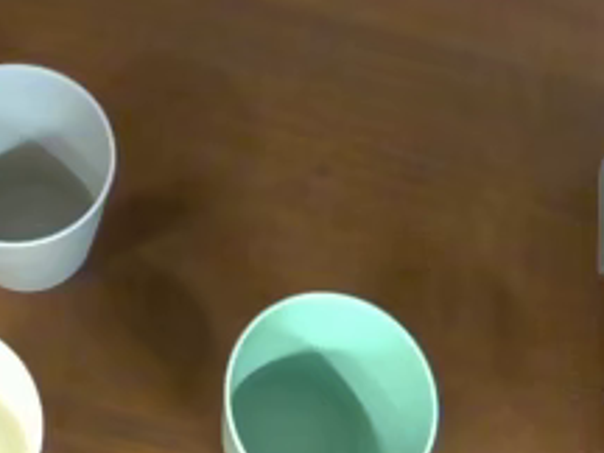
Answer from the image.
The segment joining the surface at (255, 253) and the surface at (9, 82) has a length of 14.1 centimeters.
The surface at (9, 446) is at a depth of 36.3 centimeters.
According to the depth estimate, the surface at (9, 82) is 35.2 centimeters from the camera.
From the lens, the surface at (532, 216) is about 46.7 centimeters away.
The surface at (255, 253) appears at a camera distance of 43.0 centimeters.
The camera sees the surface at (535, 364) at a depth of 43.4 centimeters.
